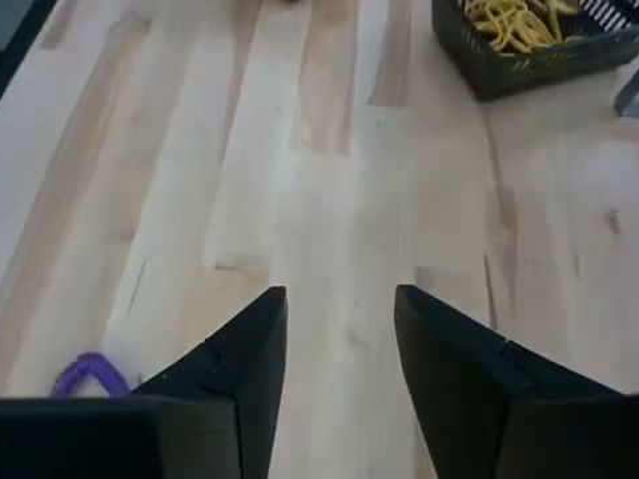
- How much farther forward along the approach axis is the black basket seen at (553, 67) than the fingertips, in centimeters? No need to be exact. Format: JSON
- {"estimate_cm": 23}
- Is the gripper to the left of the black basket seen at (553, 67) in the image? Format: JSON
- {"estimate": true}
